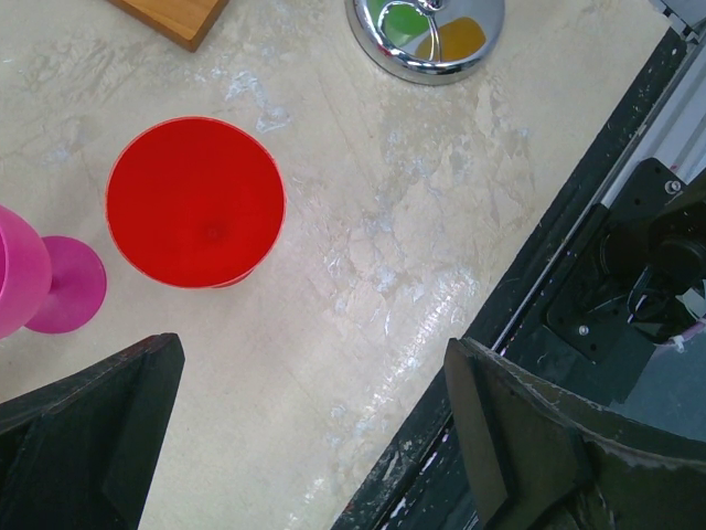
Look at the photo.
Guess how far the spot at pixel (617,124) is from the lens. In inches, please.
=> 18.7
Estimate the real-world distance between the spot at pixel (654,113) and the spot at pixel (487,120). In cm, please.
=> 18.5
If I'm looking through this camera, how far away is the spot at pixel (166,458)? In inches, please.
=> 14.2
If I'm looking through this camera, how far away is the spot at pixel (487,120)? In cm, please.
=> 44.5
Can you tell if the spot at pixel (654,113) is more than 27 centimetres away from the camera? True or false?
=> true
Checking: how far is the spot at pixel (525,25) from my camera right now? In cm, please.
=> 46.3
